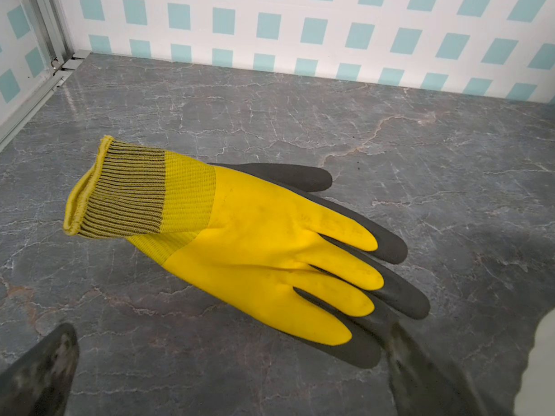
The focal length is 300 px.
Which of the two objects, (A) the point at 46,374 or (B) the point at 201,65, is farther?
(B) the point at 201,65

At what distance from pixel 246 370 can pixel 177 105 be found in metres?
0.254

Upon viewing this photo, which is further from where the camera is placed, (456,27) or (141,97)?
(456,27)

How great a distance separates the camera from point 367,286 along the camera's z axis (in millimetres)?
194

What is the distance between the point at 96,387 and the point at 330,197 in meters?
0.202

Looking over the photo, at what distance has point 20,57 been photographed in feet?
1.058

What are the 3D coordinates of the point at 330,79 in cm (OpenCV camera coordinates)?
(6.6, -15.8, 39.7)

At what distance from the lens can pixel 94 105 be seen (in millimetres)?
293

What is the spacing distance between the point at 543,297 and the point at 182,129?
30.6 cm

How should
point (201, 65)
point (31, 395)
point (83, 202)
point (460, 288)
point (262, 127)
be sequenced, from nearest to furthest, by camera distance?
1. point (31, 395)
2. point (83, 202)
3. point (460, 288)
4. point (262, 127)
5. point (201, 65)

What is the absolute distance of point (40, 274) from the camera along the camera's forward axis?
0.180m

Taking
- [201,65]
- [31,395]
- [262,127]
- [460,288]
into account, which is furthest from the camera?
[201,65]

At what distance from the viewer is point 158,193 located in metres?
0.186

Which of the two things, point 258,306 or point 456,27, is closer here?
point 258,306

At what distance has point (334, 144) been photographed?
0.310 meters

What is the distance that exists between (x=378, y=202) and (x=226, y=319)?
158mm

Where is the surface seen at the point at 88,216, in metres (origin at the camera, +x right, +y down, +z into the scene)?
(-0.113, 0.005, 0.168)

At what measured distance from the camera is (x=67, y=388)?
0.277 ft

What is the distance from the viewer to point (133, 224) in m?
0.177

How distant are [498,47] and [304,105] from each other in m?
0.257

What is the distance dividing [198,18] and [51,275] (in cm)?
33.2

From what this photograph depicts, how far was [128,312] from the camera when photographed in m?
0.178

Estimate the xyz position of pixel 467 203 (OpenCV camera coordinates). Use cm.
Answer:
(15.9, -0.6, 28.9)
